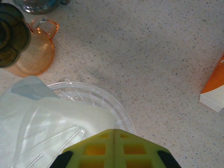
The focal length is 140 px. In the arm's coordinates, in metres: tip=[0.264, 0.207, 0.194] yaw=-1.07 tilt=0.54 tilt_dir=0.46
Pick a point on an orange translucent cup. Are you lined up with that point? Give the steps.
Orange translucent cup: at (35, 57)
Going straight down, the gripper lands at: (112, 109)
Gap right in the image ≈ -0.155 m
Gap up in the image ≈ 0.105 m
Image right, in the arm's axes = (cos(yaw), sin(yaw)) = (cos(-1.07), sin(-1.07)) = (0.480, -0.877)
Image up, in the arm's axes = (-sin(yaw), cos(yaw)) = (0.877, 0.480)
Move = gap right · image right + gap up · image up = -0.155 · (0.480, -0.877) + 0.105 · (0.877, 0.480) = (0.018, 0.186) m
Target = tip + move = (0.264, 0.207) + (0.018, 0.186) = (0.282, 0.393) m
Distance to move = √(0.018² + 0.186²) = 0.187 m
Lined up (within 0.02 m)? 0.187 ≥ 0.02, so no
